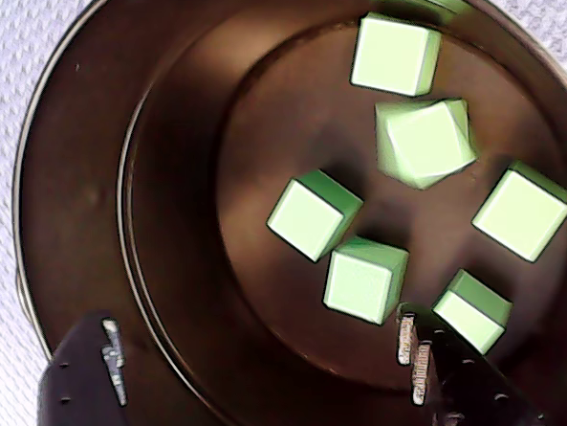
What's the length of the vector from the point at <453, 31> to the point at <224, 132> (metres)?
0.099 m.
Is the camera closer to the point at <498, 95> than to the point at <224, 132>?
Yes.
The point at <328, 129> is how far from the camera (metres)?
0.188 m.
